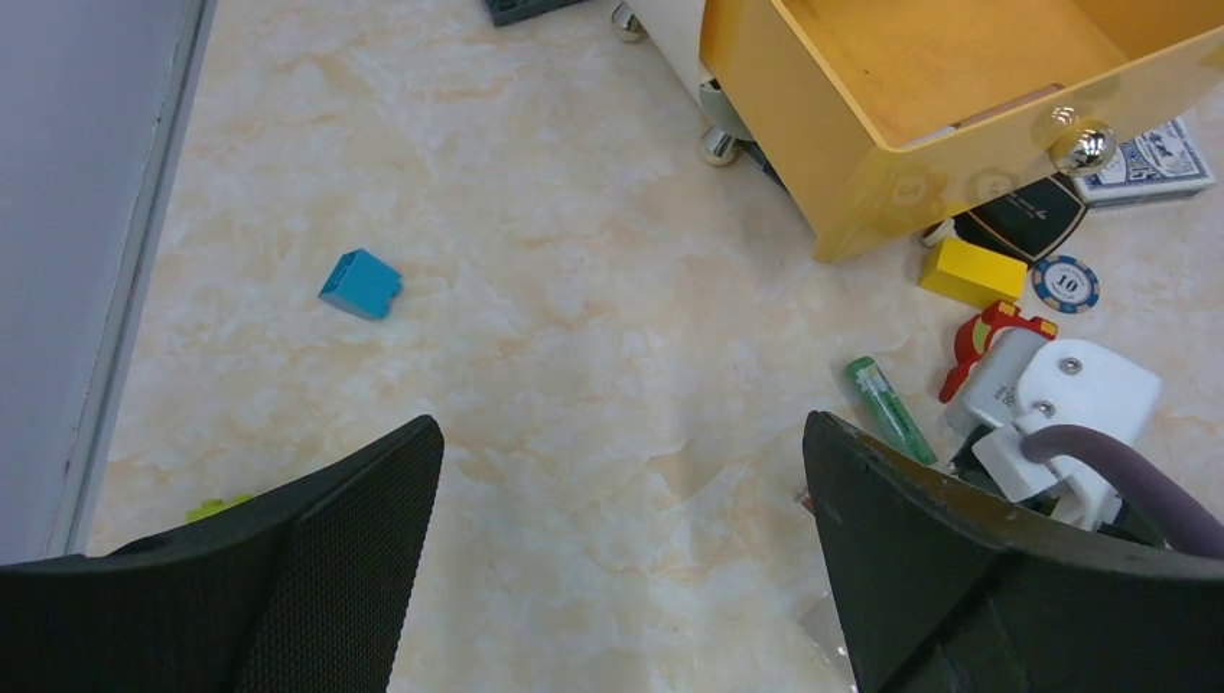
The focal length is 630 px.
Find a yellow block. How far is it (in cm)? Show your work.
Pixel: (972, 272)
Edge pixels: (927, 258), (1022, 293)
Apparent span = sqrt((1022 - 927)**2 + (293 - 258)**2) = 101 px
True span ~ 5.6 cm
Distance = focal length * true span / apparent span = 630 * 5.6 / 101 = 34.9 cm
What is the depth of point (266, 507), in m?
0.089
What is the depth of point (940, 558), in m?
0.085
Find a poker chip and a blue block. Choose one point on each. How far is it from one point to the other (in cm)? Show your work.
Poker chip: pixel (1067, 283), depth ~ 38.6 cm
Blue block: pixel (360, 283), depth ~ 36.1 cm
Gap in the image plane ~ 43.1 cm
Depth gap = 38.6 - 36.1 = 2.5 cm
Total distance = sqrt(gap in the image plane**2 + depth gap**2) = sqrt(43.1**2 + 2.5**2) = 43.2 cm
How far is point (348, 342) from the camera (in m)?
0.374
